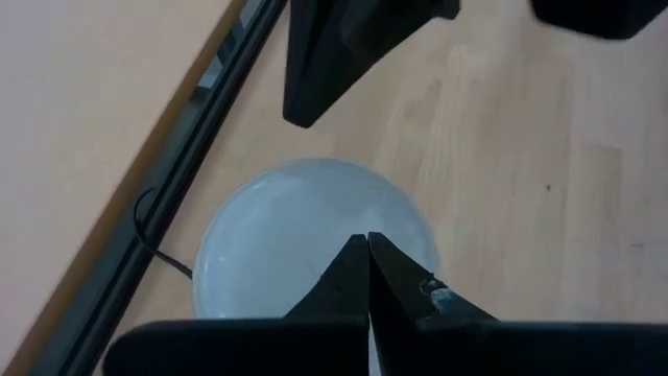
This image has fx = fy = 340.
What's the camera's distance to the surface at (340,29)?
About 0.135 metres
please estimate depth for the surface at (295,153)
About 0.351 metres
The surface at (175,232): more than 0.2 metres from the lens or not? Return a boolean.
True
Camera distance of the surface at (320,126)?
About 0.361 metres
